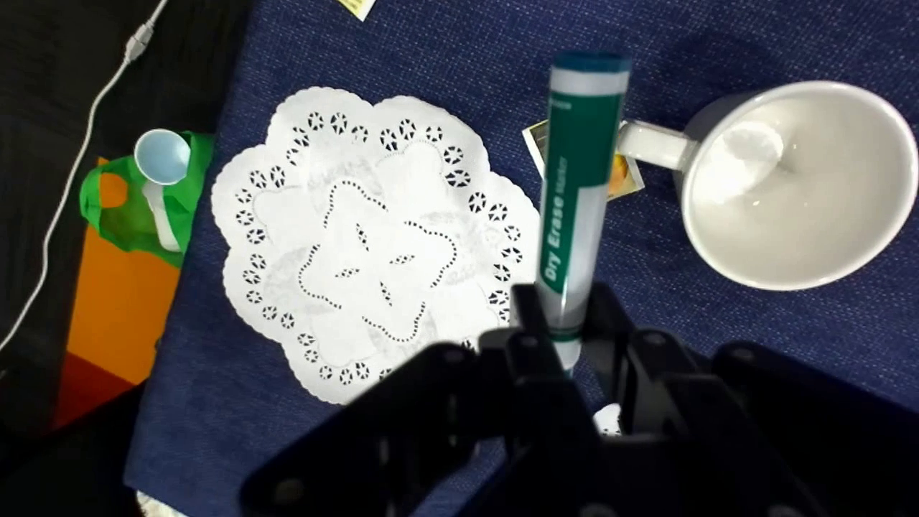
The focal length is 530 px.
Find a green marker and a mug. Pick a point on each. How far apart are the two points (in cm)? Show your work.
Green marker: pixel (583, 157), depth ≈ 13.2 cm
Mug: pixel (797, 207), depth ≈ 27.9 cm
Gap in the image plane ≈ 14.7 cm
Depth gap = 27.9 - 13.2 = 14.7 cm
Straight-line distance = sqrt(gap in the image plane^2 + depth gap^2) = sqrt(14.7^2 + 14.7^2) = 20.8 cm
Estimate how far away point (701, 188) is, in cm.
31.4
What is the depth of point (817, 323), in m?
0.352
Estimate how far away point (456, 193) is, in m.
0.355
